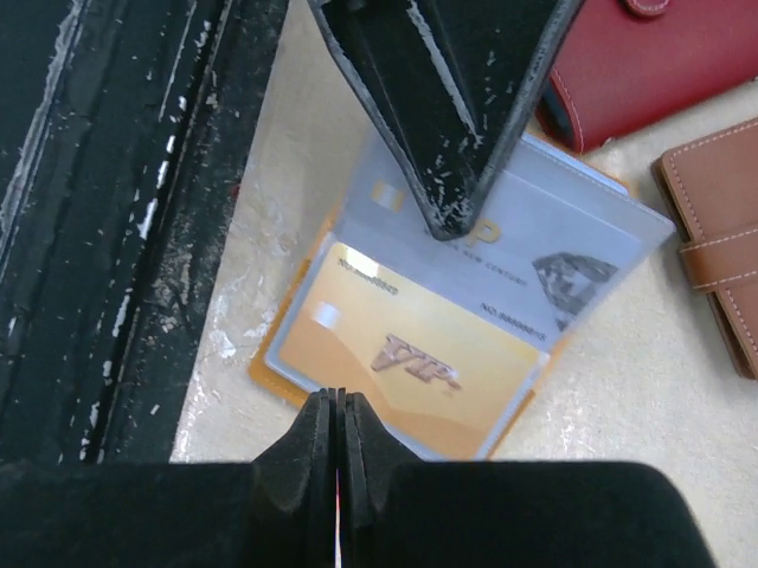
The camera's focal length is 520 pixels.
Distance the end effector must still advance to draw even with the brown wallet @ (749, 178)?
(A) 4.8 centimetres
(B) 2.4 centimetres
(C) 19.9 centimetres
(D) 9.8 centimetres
(D) 9.8 centimetres
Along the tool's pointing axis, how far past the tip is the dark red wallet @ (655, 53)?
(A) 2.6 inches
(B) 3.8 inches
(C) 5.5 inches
(C) 5.5 inches
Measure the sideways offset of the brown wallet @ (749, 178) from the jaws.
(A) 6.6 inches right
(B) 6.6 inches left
(A) 6.6 inches right
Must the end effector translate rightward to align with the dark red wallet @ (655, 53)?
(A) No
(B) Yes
(B) Yes
